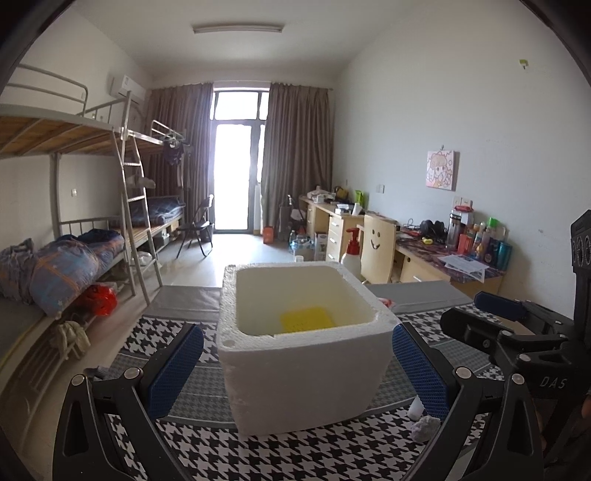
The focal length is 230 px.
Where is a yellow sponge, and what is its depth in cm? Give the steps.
Location: (307, 317)
Endpoints: (280, 323), (331, 316)
Size in pixels = √((331 - 280)² + (323 - 316)²) = 51 px
Real size ≈ 7.4 cm
Distance from the camera = focal length · real size / size in pixels = 230 · 7.4 / 51 = 33.4 cm
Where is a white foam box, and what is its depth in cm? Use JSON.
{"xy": [305, 348], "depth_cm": 16.9}
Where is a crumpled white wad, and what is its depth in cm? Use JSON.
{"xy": [425, 431], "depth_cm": 19.1}
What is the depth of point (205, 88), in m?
2.801
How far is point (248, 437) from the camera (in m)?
0.208
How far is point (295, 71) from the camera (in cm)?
297.1
